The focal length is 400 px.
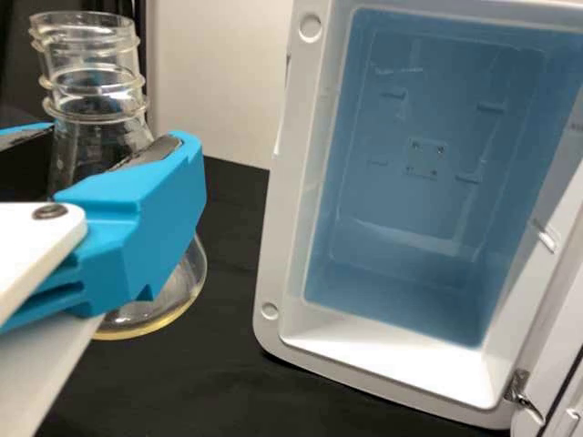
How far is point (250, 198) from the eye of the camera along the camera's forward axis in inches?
34.18

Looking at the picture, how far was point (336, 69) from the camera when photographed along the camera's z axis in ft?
1.195

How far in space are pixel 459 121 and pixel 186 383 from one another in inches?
16.72

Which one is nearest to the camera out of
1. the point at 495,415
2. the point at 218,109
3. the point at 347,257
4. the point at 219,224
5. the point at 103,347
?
the point at 495,415

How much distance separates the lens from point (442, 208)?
1.721ft

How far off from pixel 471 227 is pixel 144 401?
1.414 ft

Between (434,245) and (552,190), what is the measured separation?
0.209 metres

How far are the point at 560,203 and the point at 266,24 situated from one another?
811 mm

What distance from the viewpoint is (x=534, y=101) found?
0.449 metres

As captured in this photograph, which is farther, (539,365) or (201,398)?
(201,398)

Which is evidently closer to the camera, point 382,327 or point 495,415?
point 495,415

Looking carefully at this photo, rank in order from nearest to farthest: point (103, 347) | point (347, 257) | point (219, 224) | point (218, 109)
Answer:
point (103, 347)
point (347, 257)
point (219, 224)
point (218, 109)

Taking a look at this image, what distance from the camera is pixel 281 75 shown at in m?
0.976

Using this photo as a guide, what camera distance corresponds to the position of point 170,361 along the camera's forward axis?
0.410 meters

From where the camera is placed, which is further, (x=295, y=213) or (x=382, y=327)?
(x=382, y=327)

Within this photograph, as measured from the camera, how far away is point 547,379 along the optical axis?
0.320 m

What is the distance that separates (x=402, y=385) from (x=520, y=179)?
0.836 feet

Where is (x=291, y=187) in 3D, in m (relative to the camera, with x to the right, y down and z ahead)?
(0.004, -0.029, 0.354)

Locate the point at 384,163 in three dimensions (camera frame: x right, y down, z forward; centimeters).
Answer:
(12.8, -7.4, 52.5)

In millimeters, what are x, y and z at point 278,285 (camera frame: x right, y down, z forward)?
(-10, 66, 394)

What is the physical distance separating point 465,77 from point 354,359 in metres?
0.343

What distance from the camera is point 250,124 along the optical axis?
1043 millimetres

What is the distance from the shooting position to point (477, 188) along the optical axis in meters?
0.503
